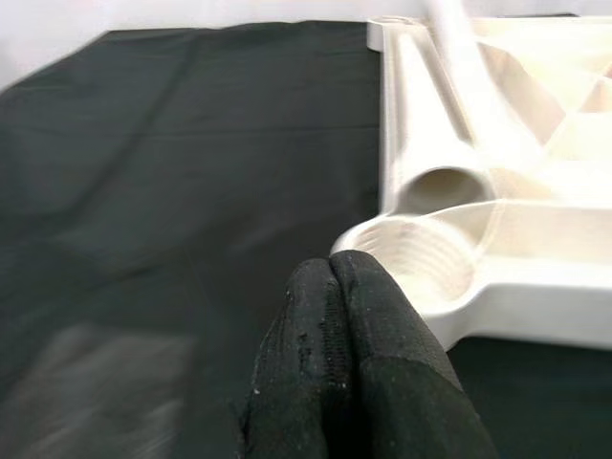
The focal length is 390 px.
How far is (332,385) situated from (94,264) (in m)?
0.224

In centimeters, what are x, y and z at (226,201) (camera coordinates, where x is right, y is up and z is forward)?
(-6.3, 2.2, 28.8)

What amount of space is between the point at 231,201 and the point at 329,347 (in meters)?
0.236

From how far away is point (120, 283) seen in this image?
0.730 ft

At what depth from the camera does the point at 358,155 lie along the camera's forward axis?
32.4 centimetres

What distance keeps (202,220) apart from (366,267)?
0.209 metres

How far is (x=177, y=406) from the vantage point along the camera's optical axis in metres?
0.166

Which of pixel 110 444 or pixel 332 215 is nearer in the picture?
pixel 110 444

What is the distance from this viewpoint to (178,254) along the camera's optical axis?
24.1 centimetres

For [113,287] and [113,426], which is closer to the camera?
[113,426]

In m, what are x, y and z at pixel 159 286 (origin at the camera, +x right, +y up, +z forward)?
(-0.086, -0.031, 0.219)

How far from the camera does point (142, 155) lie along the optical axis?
35.1cm

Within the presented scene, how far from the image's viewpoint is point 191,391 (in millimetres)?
171

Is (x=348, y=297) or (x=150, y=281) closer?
(x=348, y=297)

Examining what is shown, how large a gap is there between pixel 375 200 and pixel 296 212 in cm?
5.4

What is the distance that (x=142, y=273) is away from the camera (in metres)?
0.228

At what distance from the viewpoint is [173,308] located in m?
0.207

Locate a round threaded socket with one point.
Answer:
[426,257]
